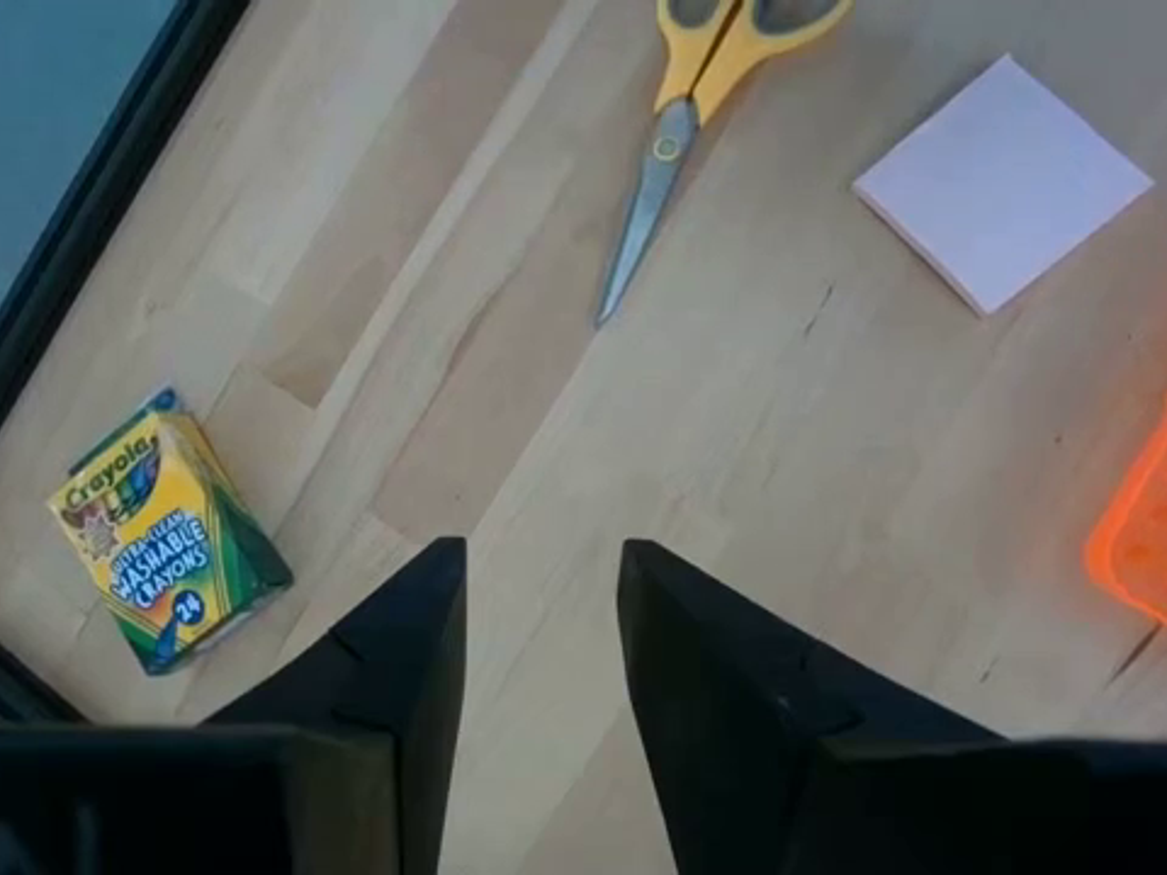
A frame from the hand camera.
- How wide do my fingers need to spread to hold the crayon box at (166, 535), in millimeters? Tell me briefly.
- The breadth of the crayon box at (166, 535) is about 75 mm.
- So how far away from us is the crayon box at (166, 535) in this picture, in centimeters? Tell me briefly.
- The crayon box at (166, 535) is at a depth of 34.9 cm.
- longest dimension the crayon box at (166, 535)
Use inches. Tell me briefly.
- Measured along its longest side, the crayon box at (166, 535) is about 4.2 in.
